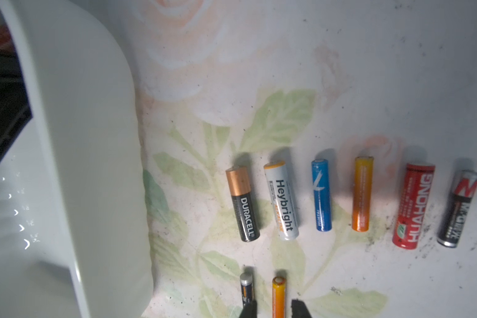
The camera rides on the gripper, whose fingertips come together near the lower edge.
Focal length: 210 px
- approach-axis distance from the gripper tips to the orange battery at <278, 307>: 4.4cm
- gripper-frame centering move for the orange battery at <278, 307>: 0.7cm right / 6.1cm down
